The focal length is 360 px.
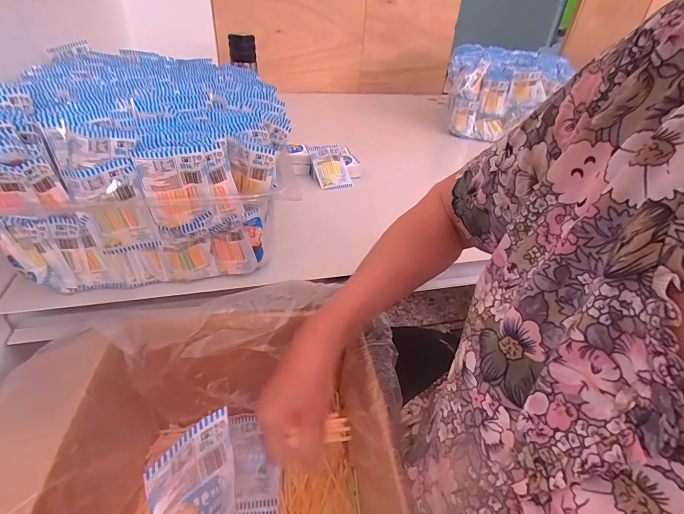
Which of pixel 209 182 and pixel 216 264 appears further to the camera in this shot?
pixel 216 264

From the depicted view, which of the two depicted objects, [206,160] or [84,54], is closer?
[206,160]

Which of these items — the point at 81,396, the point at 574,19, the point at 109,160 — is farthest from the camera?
the point at 574,19

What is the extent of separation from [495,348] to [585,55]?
194.8 centimetres

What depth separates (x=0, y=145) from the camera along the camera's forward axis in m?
0.30

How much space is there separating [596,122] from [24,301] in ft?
1.85

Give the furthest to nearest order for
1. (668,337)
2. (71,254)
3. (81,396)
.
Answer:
(71,254) > (81,396) > (668,337)

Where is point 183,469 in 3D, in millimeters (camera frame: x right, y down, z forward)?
(-101, 136, 234)

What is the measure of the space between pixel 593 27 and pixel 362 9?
1028 mm

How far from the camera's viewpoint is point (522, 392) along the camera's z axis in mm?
217

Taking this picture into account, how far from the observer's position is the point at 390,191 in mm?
1092

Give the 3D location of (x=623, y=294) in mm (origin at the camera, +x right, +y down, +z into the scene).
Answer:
(132, 17, 170)

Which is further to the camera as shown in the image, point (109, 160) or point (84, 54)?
point (84, 54)

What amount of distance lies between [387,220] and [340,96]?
69.1 cm

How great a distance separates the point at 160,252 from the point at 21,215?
13.0 cm

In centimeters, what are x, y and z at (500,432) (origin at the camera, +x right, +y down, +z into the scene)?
(9.7, 10.8, 22.3)

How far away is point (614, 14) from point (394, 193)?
1.37 metres

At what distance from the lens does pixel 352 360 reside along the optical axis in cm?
38.6

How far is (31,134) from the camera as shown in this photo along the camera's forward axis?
0.34 metres

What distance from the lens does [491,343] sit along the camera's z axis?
0.24 meters

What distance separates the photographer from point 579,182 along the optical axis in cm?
22.3

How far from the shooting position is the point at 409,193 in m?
1.09

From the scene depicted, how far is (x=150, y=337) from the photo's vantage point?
37.2 centimetres
